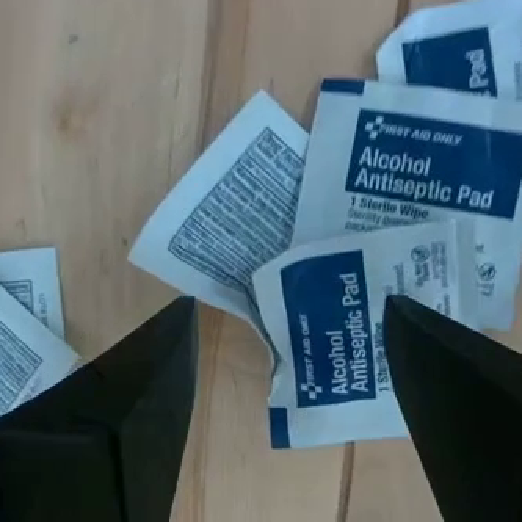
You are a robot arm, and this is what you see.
Q1. Scanning the image column by column from left to right, which do you reach first, the wipe packet located at 325,286 or the white alcohol pad packet located at 425,152?
A: the wipe packet
B: the white alcohol pad packet
A1. A

Q2. Compared with panning right, does panning the camera left carry more or less chance of the white alcohol pad packet located at 425,152 blocking the middle of the view?
A: less
B: more
A2. A

